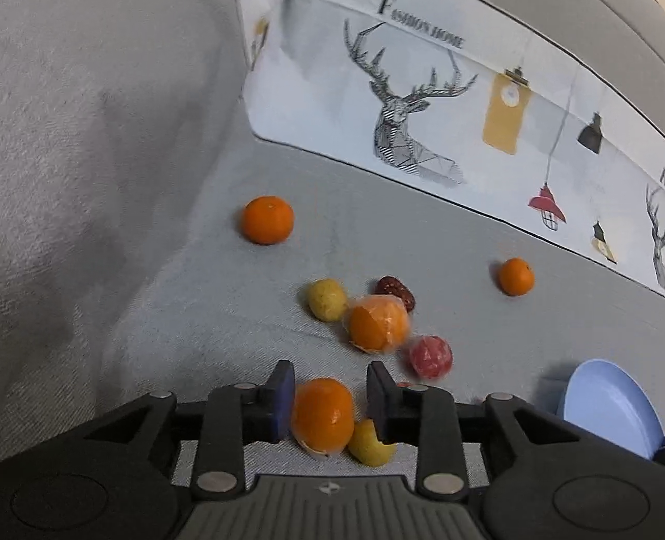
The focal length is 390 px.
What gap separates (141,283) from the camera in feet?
0.712

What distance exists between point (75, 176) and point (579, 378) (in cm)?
38.9

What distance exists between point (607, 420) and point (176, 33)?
47.1cm

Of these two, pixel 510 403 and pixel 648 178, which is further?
pixel 648 178

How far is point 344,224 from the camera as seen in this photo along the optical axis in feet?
1.093

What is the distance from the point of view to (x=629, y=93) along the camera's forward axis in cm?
46.2

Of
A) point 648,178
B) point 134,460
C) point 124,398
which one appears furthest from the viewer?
point 648,178

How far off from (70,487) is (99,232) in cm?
10.8

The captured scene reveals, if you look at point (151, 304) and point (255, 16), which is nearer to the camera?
point (151, 304)

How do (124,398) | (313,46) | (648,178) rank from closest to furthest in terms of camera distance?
(124,398) < (313,46) < (648,178)

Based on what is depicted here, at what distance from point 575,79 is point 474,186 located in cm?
26.8

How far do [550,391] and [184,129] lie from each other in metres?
0.355

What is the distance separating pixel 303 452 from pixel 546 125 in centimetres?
54.4

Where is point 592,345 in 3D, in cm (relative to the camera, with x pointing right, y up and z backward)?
(29.6, -8.5, -36.2)

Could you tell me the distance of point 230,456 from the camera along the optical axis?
0.223 ft

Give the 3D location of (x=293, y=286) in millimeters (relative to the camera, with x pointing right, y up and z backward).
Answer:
(-27, -11, -272)

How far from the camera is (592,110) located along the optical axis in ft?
1.561

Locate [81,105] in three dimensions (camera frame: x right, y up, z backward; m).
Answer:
(-0.087, 0.057, -0.104)

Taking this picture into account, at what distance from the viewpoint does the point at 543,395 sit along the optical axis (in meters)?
0.290

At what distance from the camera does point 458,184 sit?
0.452 meters

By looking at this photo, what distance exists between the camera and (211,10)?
0.216 m

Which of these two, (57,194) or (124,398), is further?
(124,398)

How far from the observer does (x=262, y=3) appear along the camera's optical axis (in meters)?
0.304
